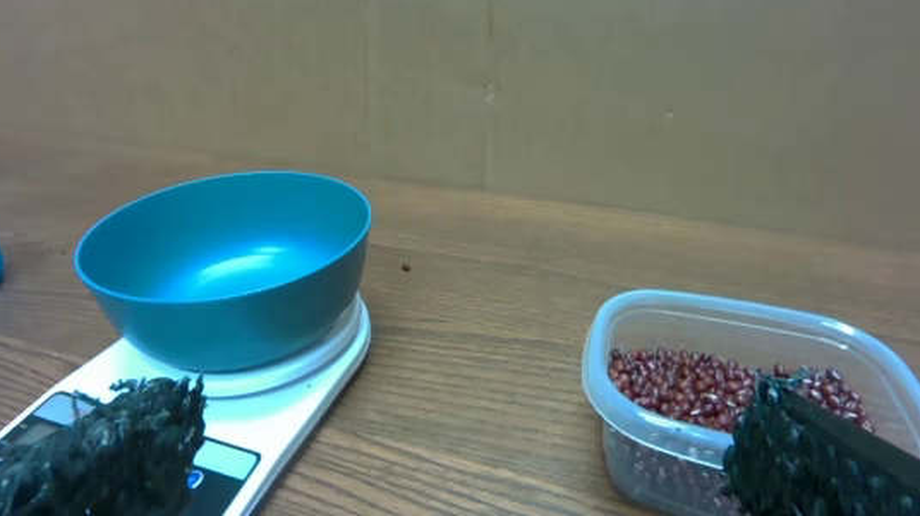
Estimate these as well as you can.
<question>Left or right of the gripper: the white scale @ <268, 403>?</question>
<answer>left</answer>
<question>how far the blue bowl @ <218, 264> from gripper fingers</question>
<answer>roughly 35.5 centimeters</answer>
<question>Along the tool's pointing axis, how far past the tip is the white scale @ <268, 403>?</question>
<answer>roughly 16.4 centimeters</answer>
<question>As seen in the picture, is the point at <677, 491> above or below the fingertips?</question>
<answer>below</answer>
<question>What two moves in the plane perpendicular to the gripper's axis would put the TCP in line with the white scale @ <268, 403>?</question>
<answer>left by 11.8 centimeters / down by 16.0 centimeters</answer>
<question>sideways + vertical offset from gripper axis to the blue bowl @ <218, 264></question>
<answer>left by 18.6 centimeters / down by 13.3 centimeters</answer>
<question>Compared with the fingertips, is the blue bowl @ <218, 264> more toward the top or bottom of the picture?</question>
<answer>top</answer>
